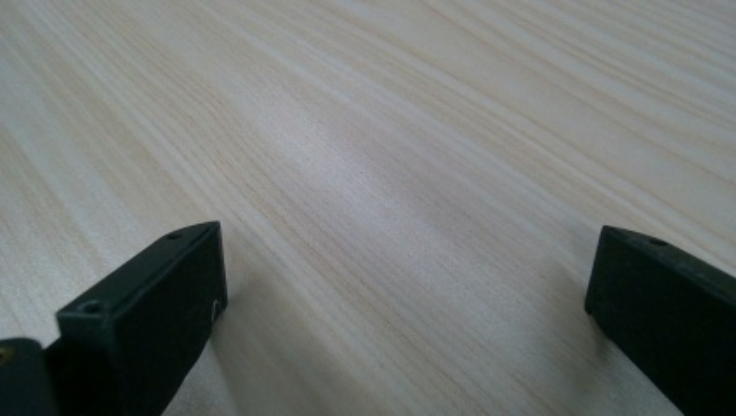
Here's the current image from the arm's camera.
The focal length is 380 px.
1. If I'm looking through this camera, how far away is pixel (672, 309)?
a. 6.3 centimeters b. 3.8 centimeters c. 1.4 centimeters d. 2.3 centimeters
a. 6.3 centimeters
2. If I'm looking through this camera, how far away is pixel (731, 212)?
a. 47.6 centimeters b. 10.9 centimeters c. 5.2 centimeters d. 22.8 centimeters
b. 10.9 centimeters
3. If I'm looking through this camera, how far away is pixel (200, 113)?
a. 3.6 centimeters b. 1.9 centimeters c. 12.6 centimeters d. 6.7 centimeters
c. 12.6 centimeters
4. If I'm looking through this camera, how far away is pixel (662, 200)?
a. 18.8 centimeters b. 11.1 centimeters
b. 11.1 centimeters
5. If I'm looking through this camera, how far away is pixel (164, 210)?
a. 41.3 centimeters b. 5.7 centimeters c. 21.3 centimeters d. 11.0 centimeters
d. 11.0 centimeters
